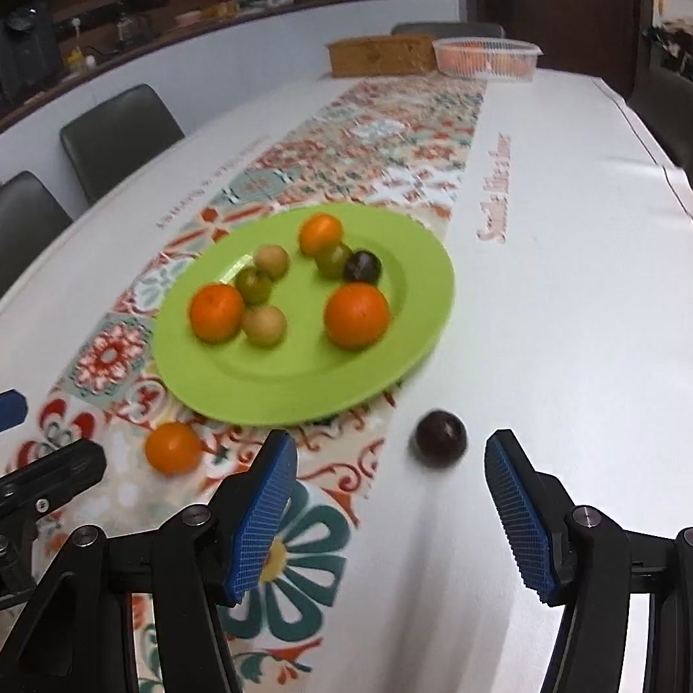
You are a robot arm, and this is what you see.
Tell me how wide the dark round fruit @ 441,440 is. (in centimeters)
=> 2.6
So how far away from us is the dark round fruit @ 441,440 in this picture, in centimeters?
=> 18.6
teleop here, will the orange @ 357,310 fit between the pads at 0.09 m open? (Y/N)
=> Y
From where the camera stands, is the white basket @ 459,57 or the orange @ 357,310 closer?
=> orange
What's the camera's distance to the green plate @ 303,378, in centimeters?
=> 23.3
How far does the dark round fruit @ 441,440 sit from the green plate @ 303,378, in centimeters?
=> 9.2
